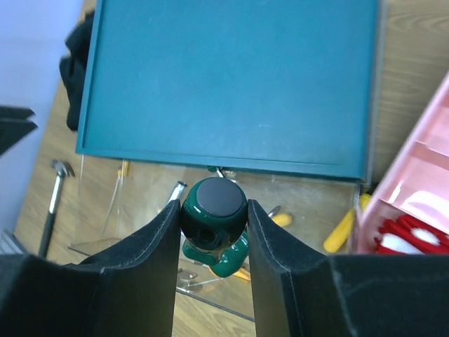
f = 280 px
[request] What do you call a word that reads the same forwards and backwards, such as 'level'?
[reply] A word that reads the same in both directions is called a palindrome.
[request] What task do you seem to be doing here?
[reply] I seem to be picking up an item from a box of tools or putting it away there.
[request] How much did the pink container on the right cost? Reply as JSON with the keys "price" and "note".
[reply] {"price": null, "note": "I can't tell the container's price from a photo."}
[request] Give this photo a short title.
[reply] Gripper above an open toolbox
